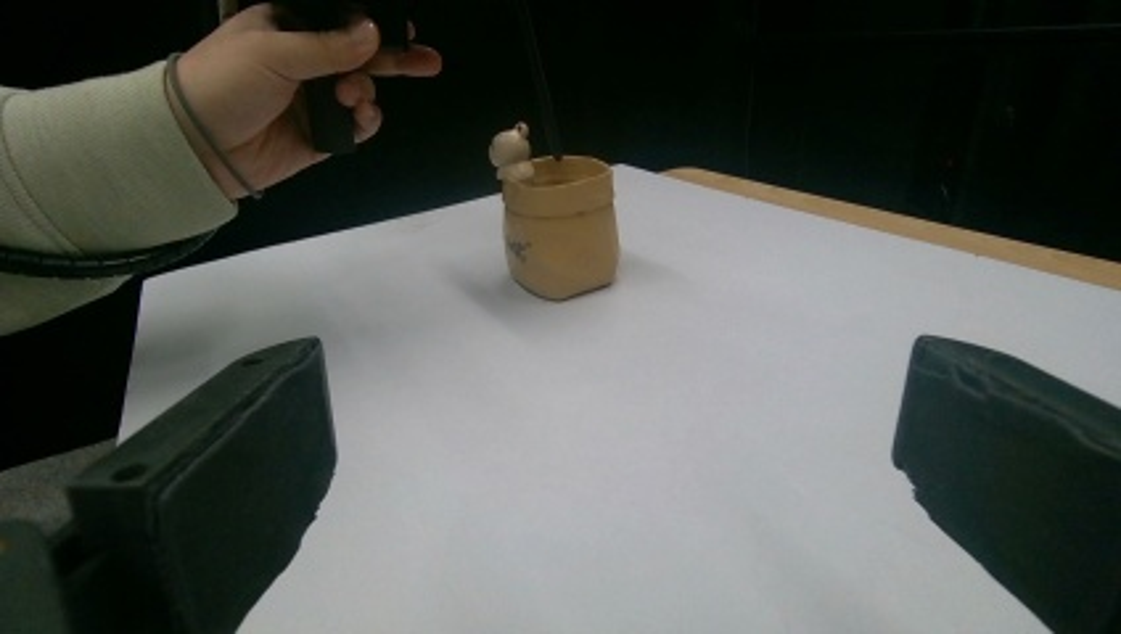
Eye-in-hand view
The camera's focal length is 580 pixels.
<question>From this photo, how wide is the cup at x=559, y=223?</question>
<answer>2.8 inches</answer>
